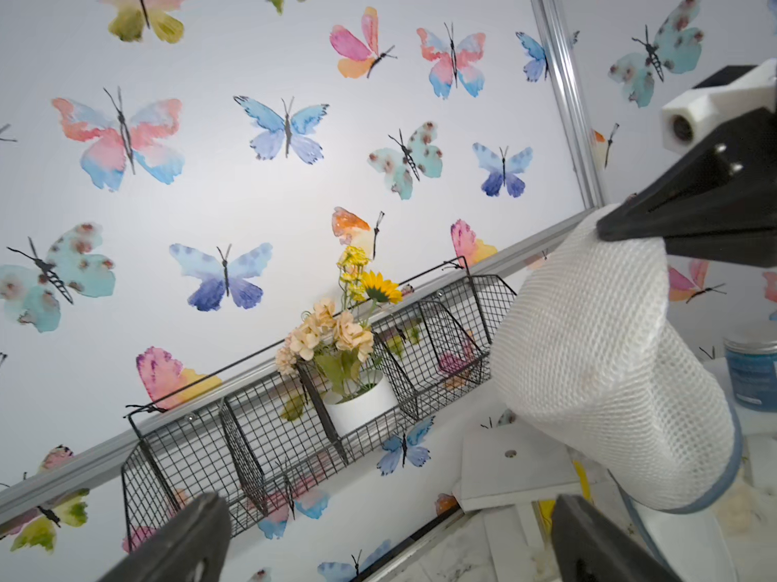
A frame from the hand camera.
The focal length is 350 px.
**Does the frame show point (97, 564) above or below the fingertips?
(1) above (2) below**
2

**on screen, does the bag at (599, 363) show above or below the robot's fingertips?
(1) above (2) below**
1

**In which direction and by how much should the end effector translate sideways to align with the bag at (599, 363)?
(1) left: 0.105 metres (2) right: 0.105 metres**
2

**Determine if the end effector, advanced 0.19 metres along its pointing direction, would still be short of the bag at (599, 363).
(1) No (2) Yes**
1

